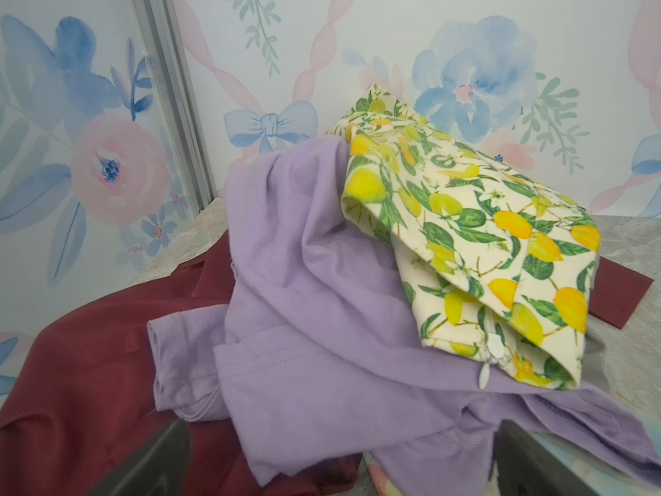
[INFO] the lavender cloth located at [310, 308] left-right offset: left 0.015 metres
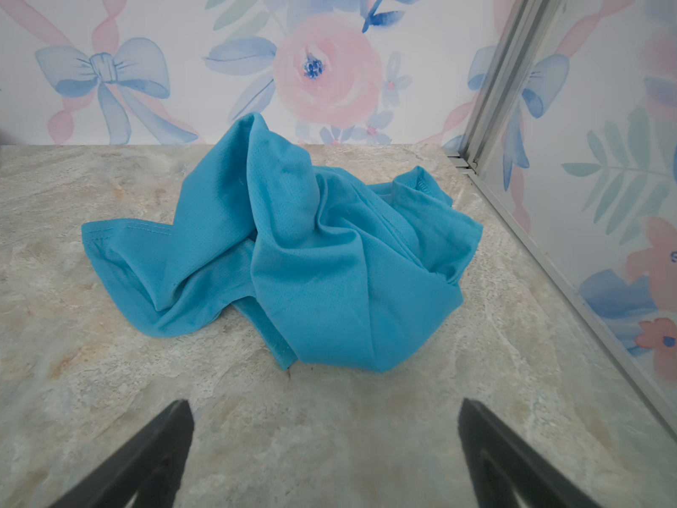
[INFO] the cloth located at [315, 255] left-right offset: left 0.004 metres
